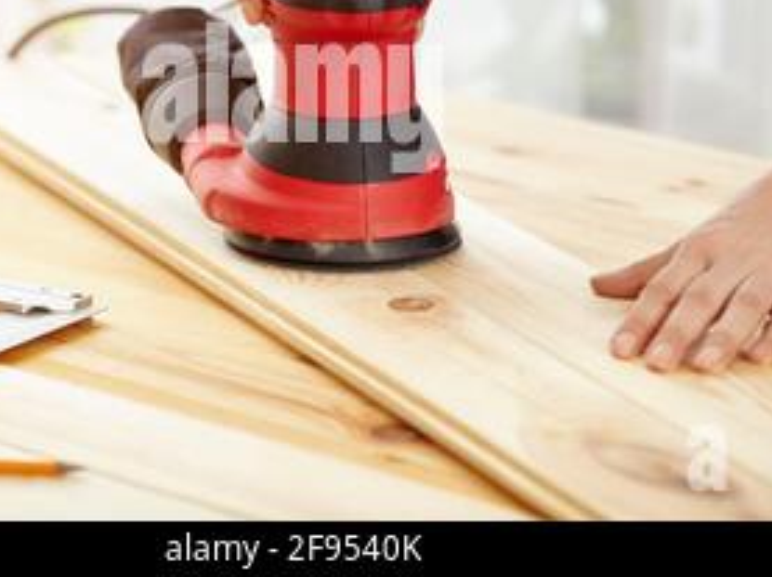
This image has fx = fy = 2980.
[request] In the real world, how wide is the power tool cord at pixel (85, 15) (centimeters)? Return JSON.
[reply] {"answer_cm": 0.6}
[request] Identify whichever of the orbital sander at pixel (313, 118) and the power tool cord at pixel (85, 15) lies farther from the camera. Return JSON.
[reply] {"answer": "power tool cord"}
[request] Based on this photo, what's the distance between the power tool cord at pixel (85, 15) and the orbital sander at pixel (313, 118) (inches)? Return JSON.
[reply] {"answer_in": 18.3}
